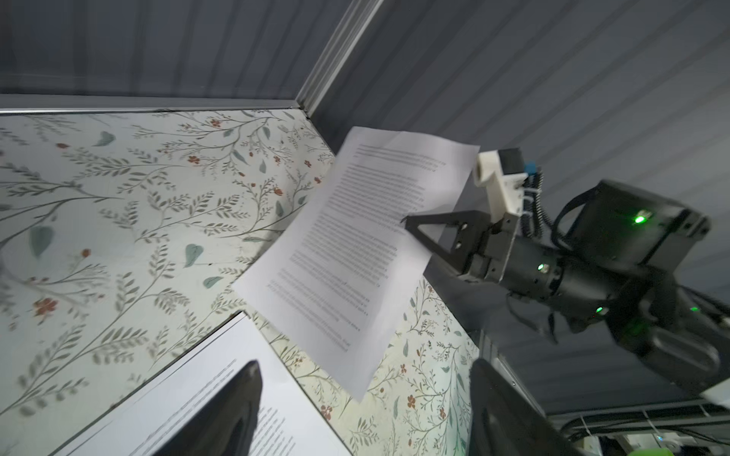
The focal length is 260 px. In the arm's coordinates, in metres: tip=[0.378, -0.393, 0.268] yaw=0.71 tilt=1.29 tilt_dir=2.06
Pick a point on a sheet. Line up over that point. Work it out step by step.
Sheet: pixel (333, 281)
Where the gripper would land: (199, 443)
Error right in the image ≈ 0.072 m
Error up in the image ≈ 0.142 m
Image right, in the arm's axes = (cos(yaw), sin(yaw)) = (cos(0.71), sin(0.71)) = (0.758, 0.652)
Image up, in the arm's axes = (-sin(yaw), cos(yaw)) = (-0.652, 0.758)
Move = error right · image right + error up · image up = 0.072 · (0.758, 0.652) + 0.142 · (-0.652, 0.758) = (-0.038, 0.155) m
Goal = tip + move = (0.378, -0.393) + (-0.038, 0.155) = (0.340, -0.238) m
Distance to move = √((-0.038)² + 0.155²) = 0.160 m
Lined up to begin with (within 0.02 m)? 0.160 ≥ 0.02, so no
